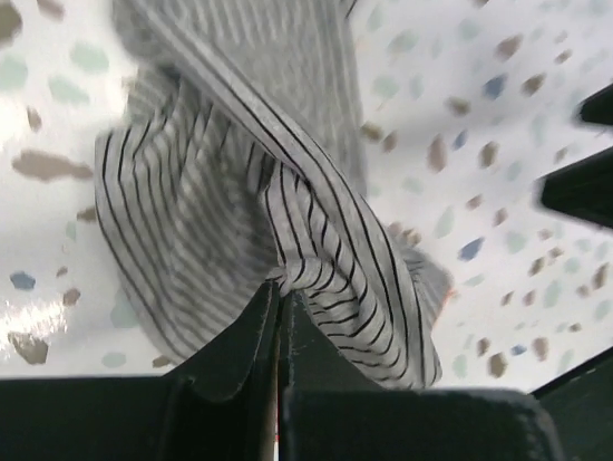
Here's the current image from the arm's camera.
Input: Please report how much more distance separates the camera from the surface at column 459, row 318 than from the surface at column 73, row 163. (Unit: cm)
Output: 9.2 cm.
Input: distance camera the surface at column 151, row 218
(Unit: cm)
Output: Looks like 19.3 cm.
Input: Please determine how far apart the surface at column 73, row 163 and the surface at column 602, row 359 are. (Unit: cm)
Output: They're about 39.2 cm apart.
Input: Based on this photo, what's the distance between the surface at column 459, row 318 and the surface at column 574, row 293 in cm?
Output: Close to 10.6 cm.
Input: Estimate how far from the lens the surface at column 268, row 136 is. (Unit: cm)
Output: It's 19.0 cm away.
Input: Checking: how far is the surface at column 602, row 359 from my camera right now in cm?
Output: About 34.1 cm from the camera.
